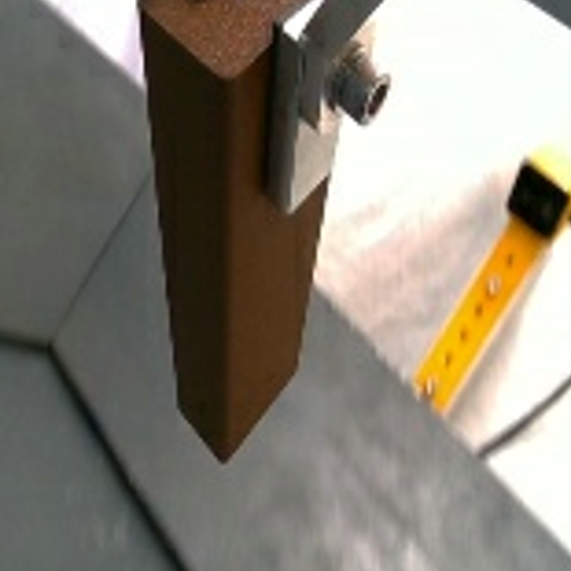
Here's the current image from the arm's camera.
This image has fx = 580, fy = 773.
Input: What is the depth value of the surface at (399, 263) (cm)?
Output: 55.5cm
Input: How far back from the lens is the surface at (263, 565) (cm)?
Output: 35.5cm
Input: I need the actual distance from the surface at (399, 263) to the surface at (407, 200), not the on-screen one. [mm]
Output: 45mm
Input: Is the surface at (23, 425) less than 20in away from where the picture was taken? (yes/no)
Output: yes
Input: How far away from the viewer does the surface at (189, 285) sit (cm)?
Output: 17.9cm
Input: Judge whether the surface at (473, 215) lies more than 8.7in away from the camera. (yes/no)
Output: yes
